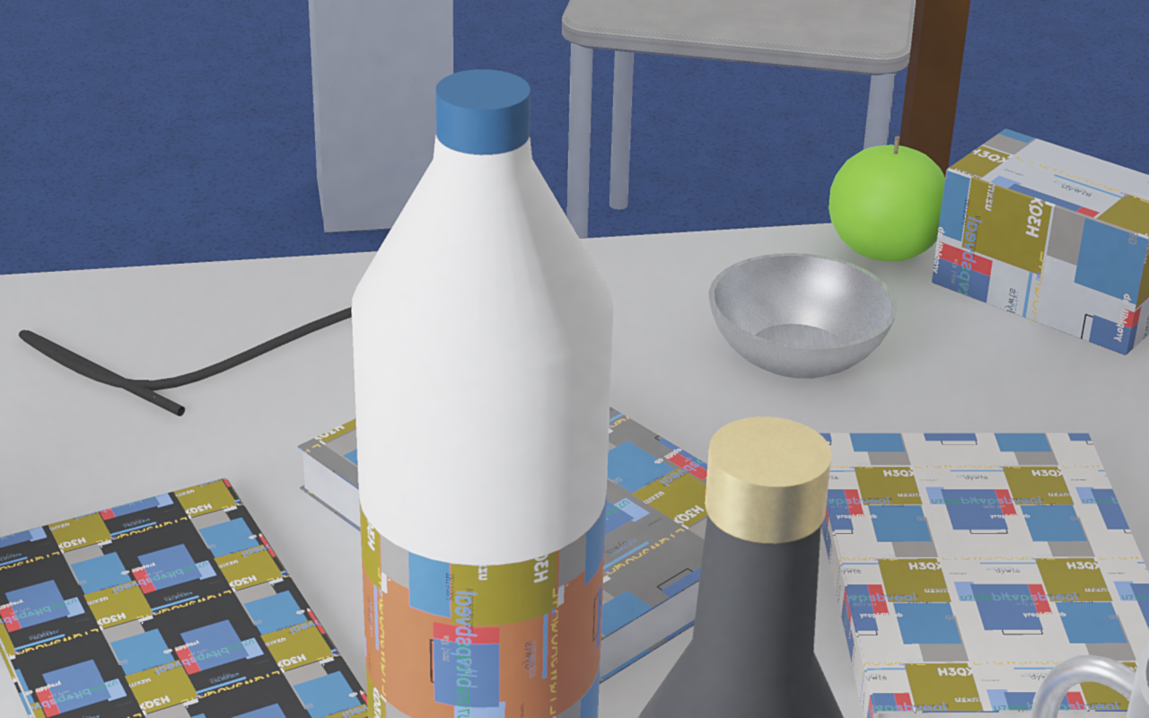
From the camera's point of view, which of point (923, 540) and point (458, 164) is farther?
point (923, 540)

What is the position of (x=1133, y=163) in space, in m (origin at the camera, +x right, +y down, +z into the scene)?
(0.897, -0.313, 3.349)

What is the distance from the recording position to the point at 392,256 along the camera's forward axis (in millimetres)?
680

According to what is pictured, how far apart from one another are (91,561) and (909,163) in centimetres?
51.2

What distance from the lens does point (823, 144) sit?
133.10 inches

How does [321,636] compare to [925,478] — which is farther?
[925,478]

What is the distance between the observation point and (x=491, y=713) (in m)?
0.74

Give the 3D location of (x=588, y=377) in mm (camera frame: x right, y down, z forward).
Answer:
(5, 6, 689)

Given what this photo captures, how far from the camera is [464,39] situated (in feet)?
12.14

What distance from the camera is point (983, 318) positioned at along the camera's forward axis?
1.15 metres

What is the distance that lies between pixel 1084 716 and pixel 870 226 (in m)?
0.39

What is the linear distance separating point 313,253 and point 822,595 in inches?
85.43

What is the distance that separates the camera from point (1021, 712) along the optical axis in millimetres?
855

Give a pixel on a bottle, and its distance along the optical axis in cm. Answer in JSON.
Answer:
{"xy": [482, 432], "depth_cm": 67.8}

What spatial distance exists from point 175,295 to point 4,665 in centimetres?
31.2

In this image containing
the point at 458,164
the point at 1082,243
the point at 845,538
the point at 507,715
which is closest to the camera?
the point at 458,164

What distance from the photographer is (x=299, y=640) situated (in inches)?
35.00

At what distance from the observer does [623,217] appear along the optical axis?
3.16m
